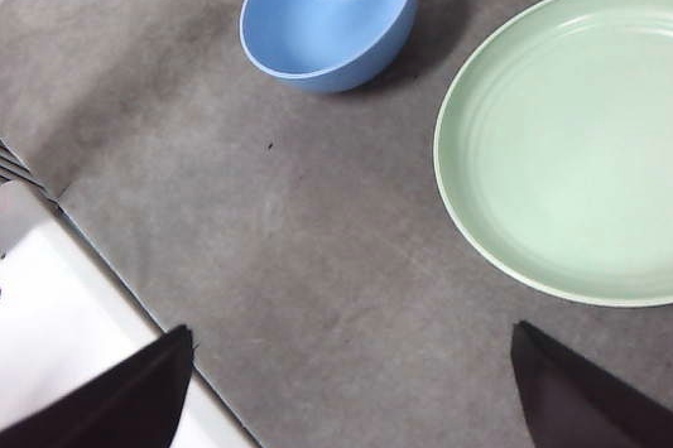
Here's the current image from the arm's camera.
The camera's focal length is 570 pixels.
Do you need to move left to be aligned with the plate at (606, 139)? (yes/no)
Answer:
No
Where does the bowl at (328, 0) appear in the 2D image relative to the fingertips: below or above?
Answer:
In the 2D image, the bowl at (328, 0) is above the fingertips.
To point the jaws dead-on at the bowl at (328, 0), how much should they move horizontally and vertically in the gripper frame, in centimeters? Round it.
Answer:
Aligning the claw with the bowl at (328, 0) in the tool frame takes 2 centimeters to the left and 6 centimeters up.
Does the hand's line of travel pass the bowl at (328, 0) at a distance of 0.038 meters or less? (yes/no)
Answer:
No
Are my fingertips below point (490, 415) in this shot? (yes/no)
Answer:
No.
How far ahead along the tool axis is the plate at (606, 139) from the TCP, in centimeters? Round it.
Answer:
The forward offset of the plate at (606, 139) from the gripper's fingertips along the tool axis is 22 centimeters.
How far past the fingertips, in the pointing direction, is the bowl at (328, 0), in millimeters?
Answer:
Measured along the approach axis, the fingertips are short of the bowl at (328, 0) by 382 millimeters.
